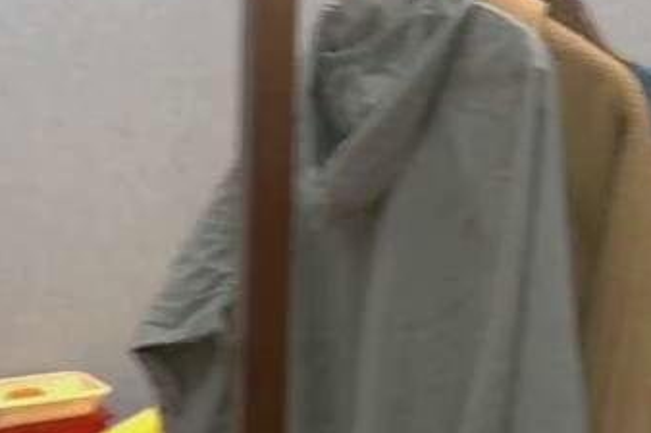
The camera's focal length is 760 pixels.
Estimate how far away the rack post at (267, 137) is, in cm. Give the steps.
Physical span: about 3.7 cm
Endpoints: (243, 137), (293, 138)
Span in pixels = sqrt((293 - 243)^2 + (138 - 137)^2) = 50 px
Distance = focal length * physical span / span in pixels = 760 * 3.7 / 50 = 56.2 cm
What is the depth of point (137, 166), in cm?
206.7
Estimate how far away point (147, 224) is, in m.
2.103
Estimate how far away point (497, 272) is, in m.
0.432
